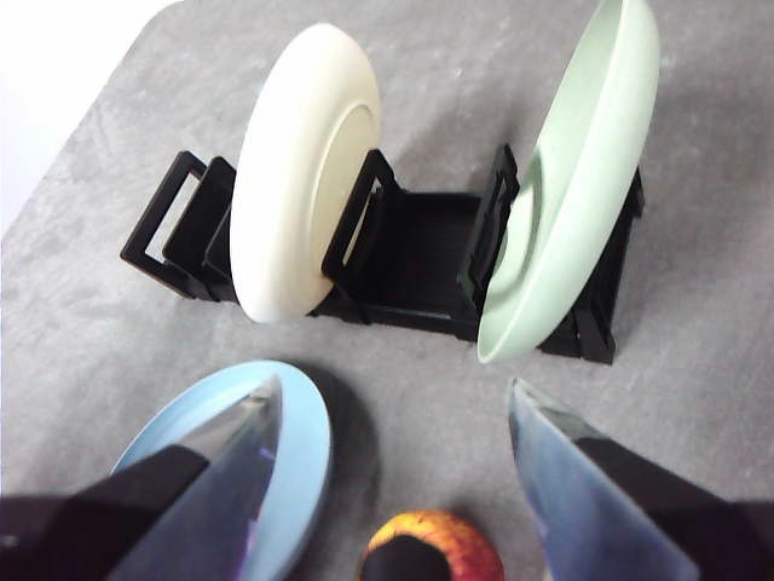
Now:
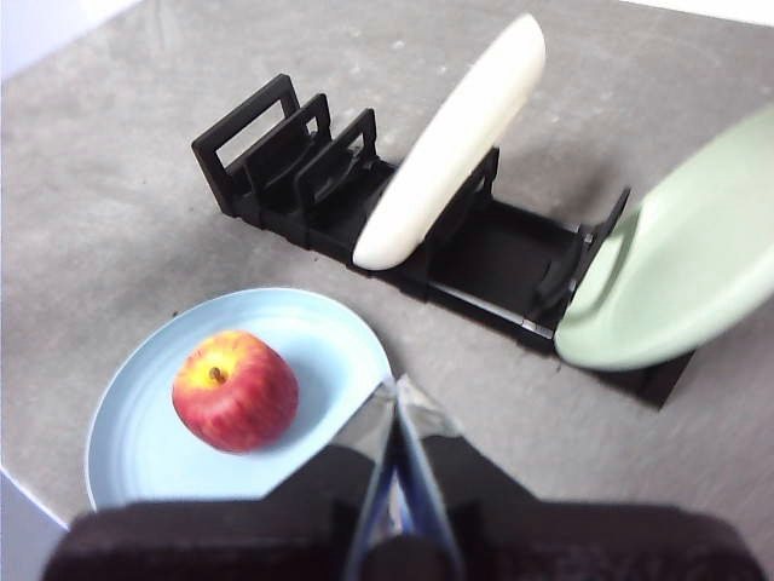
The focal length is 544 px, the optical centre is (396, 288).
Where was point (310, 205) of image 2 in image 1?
hidden
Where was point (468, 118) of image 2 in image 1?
[263, 173]
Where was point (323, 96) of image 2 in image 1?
[218, 158]
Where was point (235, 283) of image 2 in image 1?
[206, 364]
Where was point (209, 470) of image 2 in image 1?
hidden
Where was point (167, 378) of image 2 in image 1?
hidden
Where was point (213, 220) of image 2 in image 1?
[178, 308]
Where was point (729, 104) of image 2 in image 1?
out of view
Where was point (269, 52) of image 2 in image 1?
[193, 119]
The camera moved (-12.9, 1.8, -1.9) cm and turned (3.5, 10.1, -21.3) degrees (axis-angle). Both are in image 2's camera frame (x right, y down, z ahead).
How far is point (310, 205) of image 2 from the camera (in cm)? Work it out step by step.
Same point in image 1: hidden, so can't triangulate
Estimated depth ≈ 45.4 cm
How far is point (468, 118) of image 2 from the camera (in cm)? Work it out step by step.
Same point in image 1: (263, 173)
Lens distortion: small
With the camera's turn undone = (263, 173) rotated by (-3.5, -10.1, 21.3) degrees = (209, 142)
Parallax in x = 209 - 468 = -259 px
Pixels from centre = 209 - 396 = -187 px
Depth = (focal length × move right - pixels from centre × move ahead) / parallax = (544 × (-12.9) - (-187) × (-1.9)) / (-259) = (-7017.6 - 355.3) / (-259) = -7372.9 / (-259) = 28.5 cm
